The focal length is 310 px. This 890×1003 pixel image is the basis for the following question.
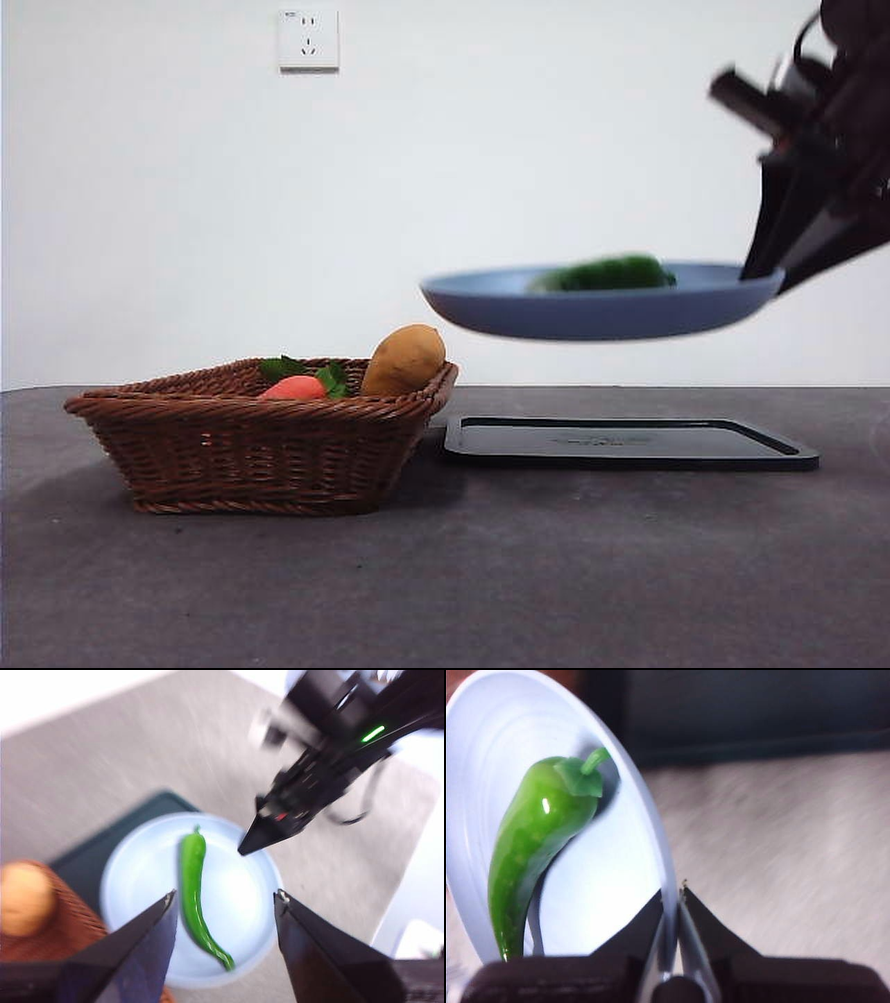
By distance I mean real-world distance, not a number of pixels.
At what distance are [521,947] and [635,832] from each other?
12.2 cm

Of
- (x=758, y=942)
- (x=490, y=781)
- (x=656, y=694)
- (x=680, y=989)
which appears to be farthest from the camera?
(x=656, y=694)

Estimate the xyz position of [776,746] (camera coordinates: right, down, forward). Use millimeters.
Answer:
(68, -59, 209)

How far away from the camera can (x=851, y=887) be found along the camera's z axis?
195mm

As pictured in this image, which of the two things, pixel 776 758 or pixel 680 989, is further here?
pixel 776 758

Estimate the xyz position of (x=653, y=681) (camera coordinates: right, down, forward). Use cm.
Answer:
(-1.7, -12.7, 25.8)

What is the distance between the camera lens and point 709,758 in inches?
9.31

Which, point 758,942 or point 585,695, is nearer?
point 758,942

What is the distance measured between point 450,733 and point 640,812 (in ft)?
0.486

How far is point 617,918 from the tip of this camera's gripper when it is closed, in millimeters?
53

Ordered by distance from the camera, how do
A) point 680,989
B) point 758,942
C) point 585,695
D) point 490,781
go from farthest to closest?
point 585,695, point 758,942, point 490,781, point 680,989

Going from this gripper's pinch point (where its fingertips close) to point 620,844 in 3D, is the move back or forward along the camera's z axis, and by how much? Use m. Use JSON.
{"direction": "forward", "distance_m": 0.032}

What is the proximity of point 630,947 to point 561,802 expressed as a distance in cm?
7.9

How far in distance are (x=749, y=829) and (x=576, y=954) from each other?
142 millimetres

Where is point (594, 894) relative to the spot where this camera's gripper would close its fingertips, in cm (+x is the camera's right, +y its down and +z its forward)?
(-4.5, 0.3, 5.0)

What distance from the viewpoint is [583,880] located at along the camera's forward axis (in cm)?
17.5

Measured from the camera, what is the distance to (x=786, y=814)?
0.213 metres

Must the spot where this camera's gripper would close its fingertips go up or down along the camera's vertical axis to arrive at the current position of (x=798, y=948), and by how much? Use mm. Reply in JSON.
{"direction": "down", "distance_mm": 48}

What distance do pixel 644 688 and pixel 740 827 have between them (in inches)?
5.56

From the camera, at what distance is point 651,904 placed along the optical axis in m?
0.112

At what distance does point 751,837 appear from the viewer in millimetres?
227

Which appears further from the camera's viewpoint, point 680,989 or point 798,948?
point 798,948

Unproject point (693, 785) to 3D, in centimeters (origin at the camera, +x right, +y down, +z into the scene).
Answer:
(1.6, -3.9, 24.8)

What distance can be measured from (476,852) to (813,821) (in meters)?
0.227

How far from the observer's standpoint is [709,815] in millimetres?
242

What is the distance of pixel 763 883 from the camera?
22.4cm

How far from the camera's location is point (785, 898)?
0.217 metres
